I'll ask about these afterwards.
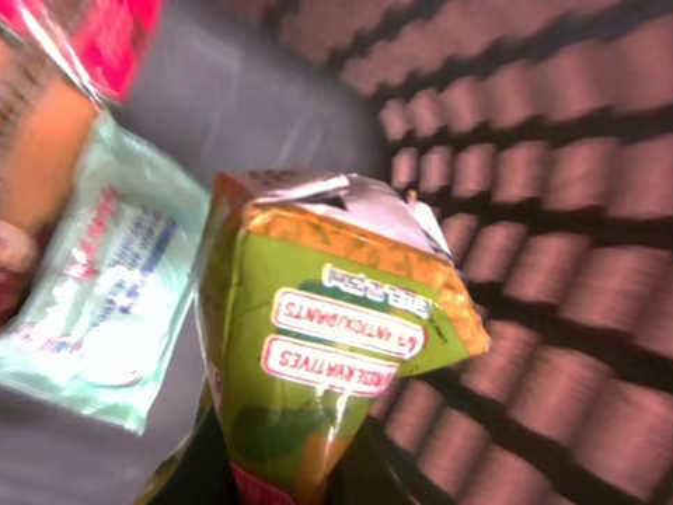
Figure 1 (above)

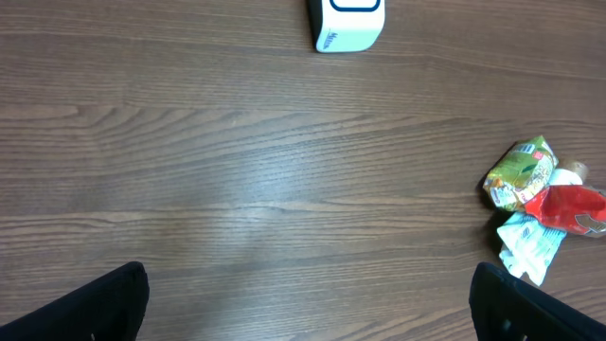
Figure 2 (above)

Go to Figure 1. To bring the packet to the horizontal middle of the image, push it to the right.
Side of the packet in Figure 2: right.
